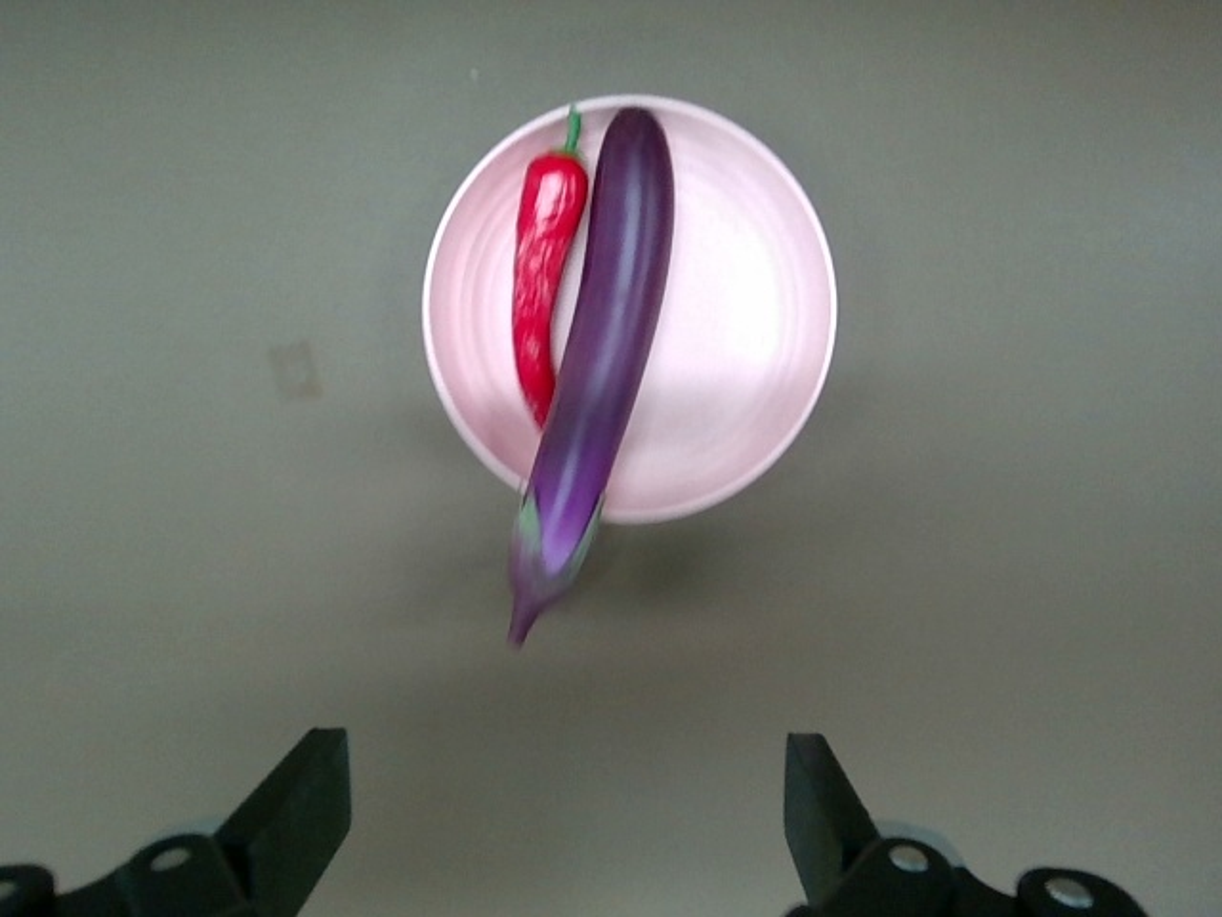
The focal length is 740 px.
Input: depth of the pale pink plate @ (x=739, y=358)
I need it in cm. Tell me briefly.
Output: The z-distance from the camera to the pale pink plate @ (x=739, y=358) is 37.8 cm.
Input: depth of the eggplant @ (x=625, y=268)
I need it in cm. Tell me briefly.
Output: The z-distance from the camera to the eggplant @ (x=625, y=268) is 32.8 cm.
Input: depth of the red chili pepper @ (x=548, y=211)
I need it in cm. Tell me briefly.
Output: The z-distance from the camera to the red chili pepper @ (x=548, y=211) is 33.9 cm.
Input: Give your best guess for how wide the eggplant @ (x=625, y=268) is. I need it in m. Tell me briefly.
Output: The span of the eggplant @ (x=625, y=268) from edge to edge is 0.036 m.
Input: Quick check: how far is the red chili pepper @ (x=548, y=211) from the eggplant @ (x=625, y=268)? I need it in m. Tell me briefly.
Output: Measured in 3D, the distance from the red chili pepper @ (x=548, y=211) to the eggplant @ (x=625, y=268) is 0.047 m.
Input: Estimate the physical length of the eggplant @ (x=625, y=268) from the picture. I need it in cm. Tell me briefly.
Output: Taking its longest dimension, the eggplant @ (x=625, y=268) measures about 23.0 cm.
